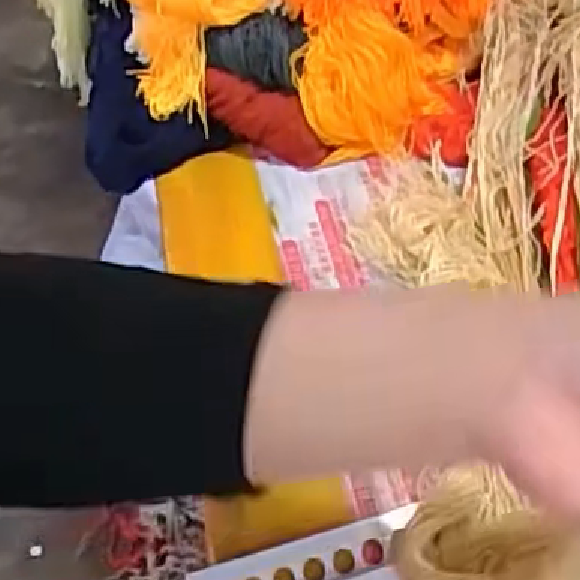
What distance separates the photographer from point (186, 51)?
600 mm

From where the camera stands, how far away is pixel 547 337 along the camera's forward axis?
0.285m

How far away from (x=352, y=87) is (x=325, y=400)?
1.026 ft

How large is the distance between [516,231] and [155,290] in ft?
0.813

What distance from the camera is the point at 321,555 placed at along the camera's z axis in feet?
1.372

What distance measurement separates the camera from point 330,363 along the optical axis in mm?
321

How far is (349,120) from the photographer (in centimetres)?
58.7

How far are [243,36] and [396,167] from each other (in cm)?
12.9

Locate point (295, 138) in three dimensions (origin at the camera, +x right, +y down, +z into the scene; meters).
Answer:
(0.004, -0.100, 0.599)

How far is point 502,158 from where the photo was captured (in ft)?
1.835

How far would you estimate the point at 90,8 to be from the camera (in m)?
0.688

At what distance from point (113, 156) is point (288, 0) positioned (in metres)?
0.159

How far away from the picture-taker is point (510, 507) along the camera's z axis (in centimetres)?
41.3

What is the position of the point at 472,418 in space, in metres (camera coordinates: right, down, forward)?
(0.059, 0.041, 0.292)

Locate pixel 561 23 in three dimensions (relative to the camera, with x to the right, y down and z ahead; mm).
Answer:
(181, -180, 582)

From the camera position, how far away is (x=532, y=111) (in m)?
0.560
